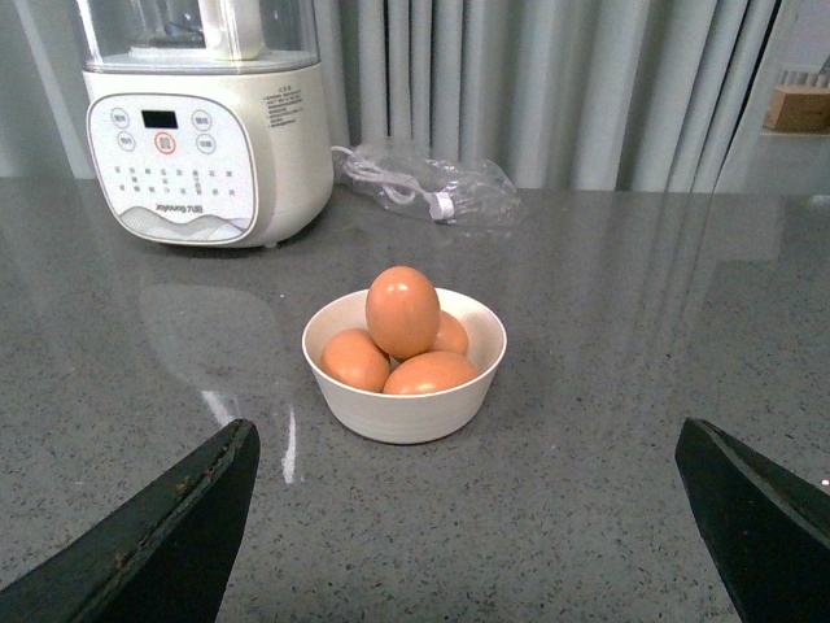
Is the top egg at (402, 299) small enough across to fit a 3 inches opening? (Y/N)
Y
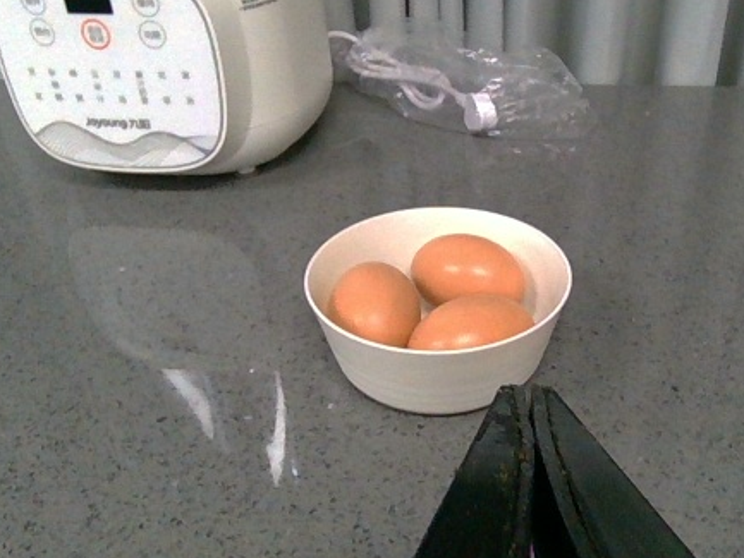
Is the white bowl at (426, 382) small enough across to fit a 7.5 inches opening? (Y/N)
Y
